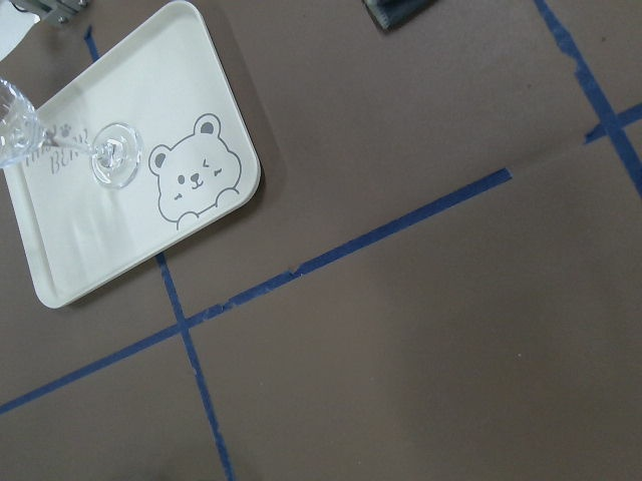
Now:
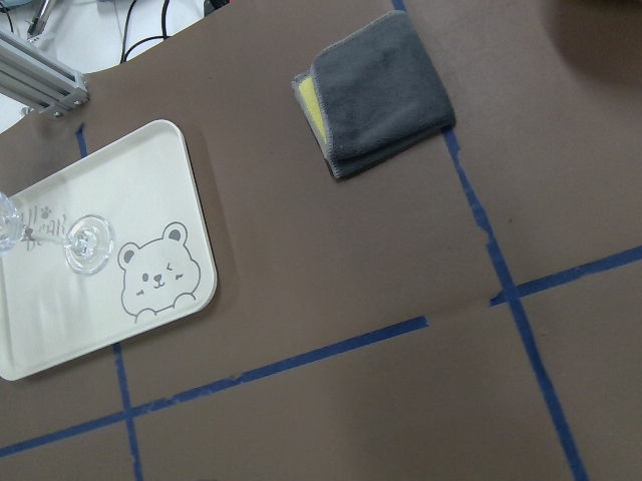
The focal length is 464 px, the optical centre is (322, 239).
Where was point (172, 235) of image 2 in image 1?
[204, 129]
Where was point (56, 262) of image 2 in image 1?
[84, 180]
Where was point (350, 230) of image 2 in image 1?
[407, 87]
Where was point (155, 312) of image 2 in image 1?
[197, 214]
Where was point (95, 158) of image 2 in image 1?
[109, 60]
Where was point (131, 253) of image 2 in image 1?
[163, 156]
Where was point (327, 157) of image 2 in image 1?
[371, 4]
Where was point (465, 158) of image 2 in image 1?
out of view
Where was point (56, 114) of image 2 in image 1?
[61, 20]
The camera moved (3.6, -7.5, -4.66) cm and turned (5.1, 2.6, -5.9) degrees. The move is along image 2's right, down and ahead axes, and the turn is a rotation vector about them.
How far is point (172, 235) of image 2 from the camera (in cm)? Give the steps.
In image 1: (204, 129)
Lens distortion: small
Without the rotation = (204, 129) rotated by (-5.1, -2.6, 5.9) degrees = (194, 158)
Disparity in y = 158 − 235 = -77 px
Pixels from centre = 158 − 239 = -81 px
Depth = (focal length × move down − pixels from centre × move ahead) / disparity = (464 × (-7.5) − (-81) × (-4.66)) / (-77) = (-3480 − 377.46) / (-77) = -3857.46 / (-77) = 50.1 cm
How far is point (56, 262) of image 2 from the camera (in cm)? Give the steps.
In image 1: (84, 180)
Lens distortion: small
Without the rotation = (84, 180) rotated by (-5.1, -2.6, 5.9) degrees = (65, 195)
Disparity in y = 195 − 262 = -67 px
Pixels from centre = 195 − 239 = -44 px
Depth = (focal length × move down − pixels from centre × move ahead) / disparity = (464 × (-7.5) − (-44) × (-4.66)) / (-67) = (-3480 − 205.04) / (-67) = -3685.04 / (-67) = 55.0 cm
